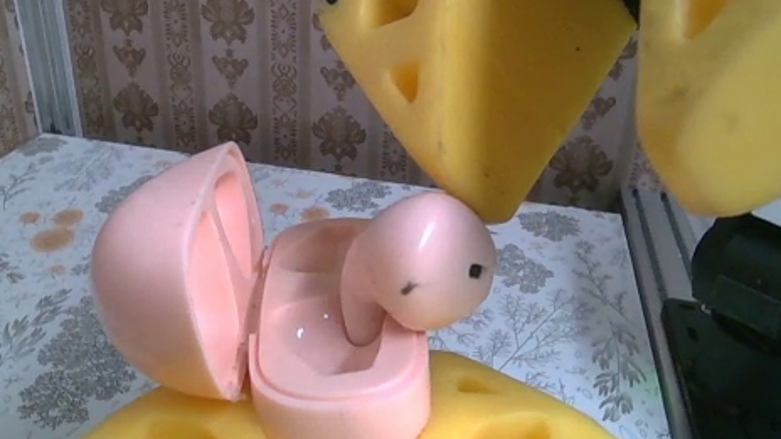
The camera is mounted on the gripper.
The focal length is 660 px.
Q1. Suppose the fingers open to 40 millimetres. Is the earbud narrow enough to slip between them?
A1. Yes.

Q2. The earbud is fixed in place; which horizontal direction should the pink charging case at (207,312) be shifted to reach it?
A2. Right.

